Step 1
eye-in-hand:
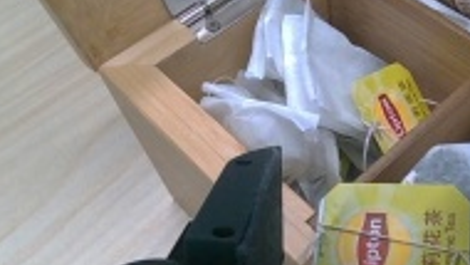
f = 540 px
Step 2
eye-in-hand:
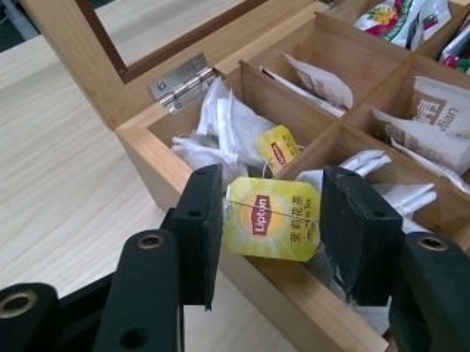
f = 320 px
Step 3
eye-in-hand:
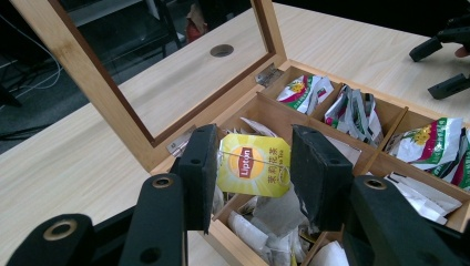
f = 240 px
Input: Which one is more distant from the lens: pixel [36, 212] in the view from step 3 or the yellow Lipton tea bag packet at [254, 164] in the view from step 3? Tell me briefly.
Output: The more distant is pixel [36, 212] in the view from step 3.
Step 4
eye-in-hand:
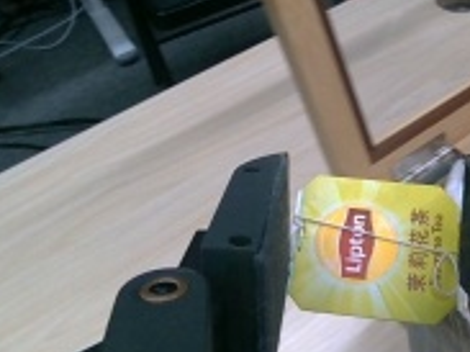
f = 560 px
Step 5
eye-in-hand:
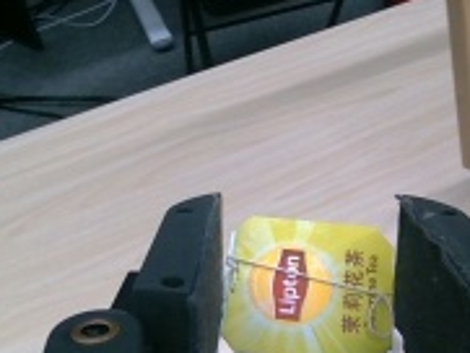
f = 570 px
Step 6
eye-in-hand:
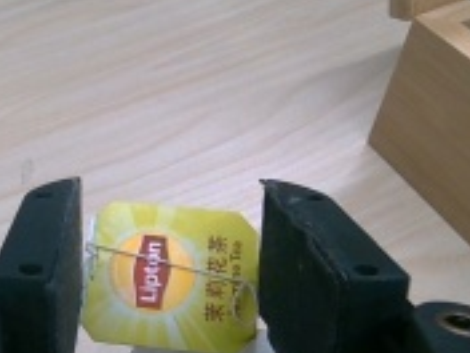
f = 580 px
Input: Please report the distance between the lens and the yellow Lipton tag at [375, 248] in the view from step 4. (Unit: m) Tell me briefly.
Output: Looks like 0.103 m.
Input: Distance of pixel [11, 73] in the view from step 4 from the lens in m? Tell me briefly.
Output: 1.964 m, roughly.
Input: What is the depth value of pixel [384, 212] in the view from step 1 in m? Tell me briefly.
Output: Looks like 0.110 m.
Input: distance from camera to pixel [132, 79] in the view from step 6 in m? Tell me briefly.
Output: The depth is 0.334 m.
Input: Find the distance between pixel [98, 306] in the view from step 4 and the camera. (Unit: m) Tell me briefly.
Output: Roughly 0.373 m.
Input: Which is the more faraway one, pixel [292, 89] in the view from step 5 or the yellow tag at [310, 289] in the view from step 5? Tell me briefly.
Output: Pixel [292, 89] in the view from step 5, by depth.
